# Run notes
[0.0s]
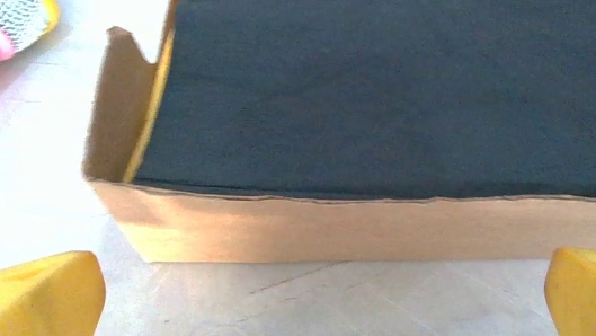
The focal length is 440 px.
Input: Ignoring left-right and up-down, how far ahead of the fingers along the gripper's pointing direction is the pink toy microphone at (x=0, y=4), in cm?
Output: Around 10.2cm to go.
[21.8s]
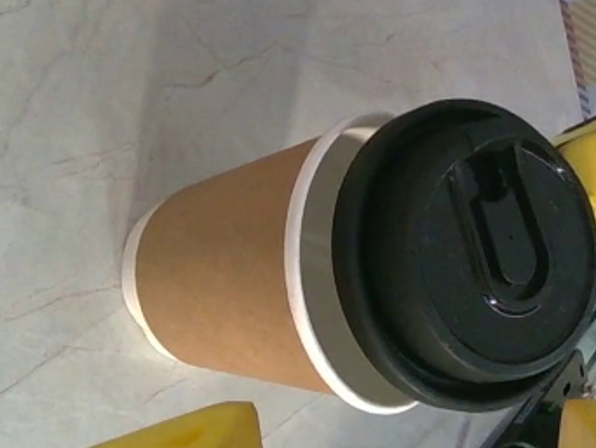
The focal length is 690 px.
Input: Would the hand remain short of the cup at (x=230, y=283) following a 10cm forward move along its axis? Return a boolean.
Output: False
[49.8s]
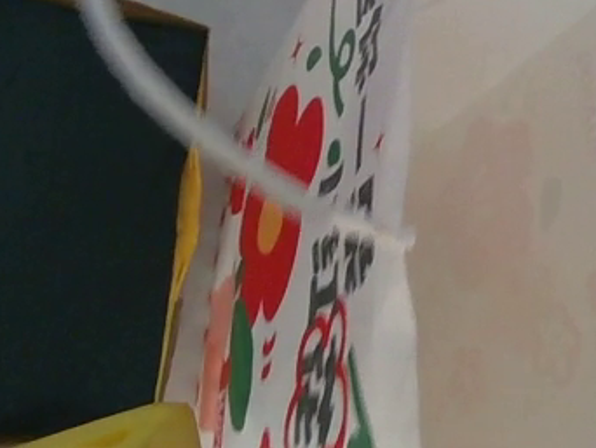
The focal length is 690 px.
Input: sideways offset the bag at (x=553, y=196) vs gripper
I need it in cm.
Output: Roughly 6.3cm right.
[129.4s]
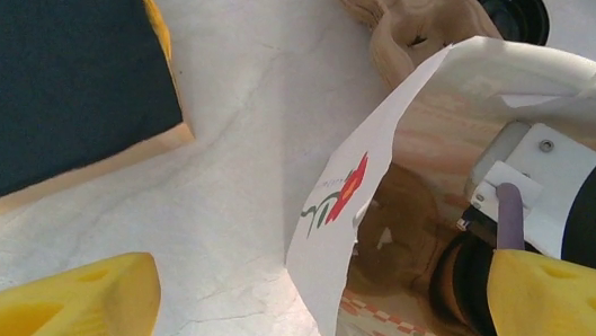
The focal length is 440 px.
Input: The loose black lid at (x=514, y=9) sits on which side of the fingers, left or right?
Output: Pretty sure it's right.
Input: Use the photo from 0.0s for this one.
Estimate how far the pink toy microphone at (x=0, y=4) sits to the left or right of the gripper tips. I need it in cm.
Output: 12.4cm left.
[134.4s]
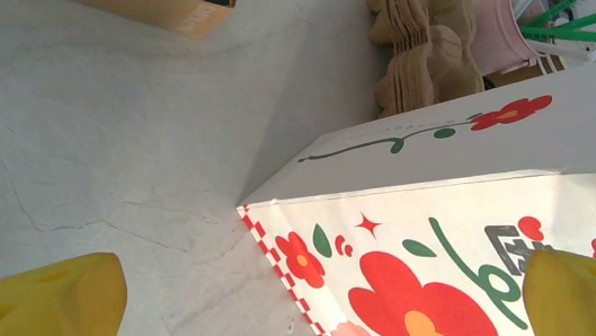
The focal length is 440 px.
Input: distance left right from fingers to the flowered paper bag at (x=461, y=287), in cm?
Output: 6.8cm right, approximately.
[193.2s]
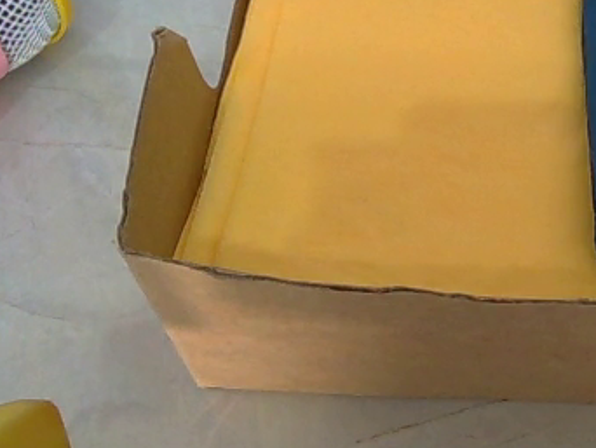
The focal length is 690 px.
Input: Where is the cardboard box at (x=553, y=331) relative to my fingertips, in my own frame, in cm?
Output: It needs 2.4cm right, 0.0cm up and 2.2cm forward.
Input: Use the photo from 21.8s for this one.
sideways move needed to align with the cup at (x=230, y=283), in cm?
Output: For the cup at (x=230, y=283): 4.7cm left.
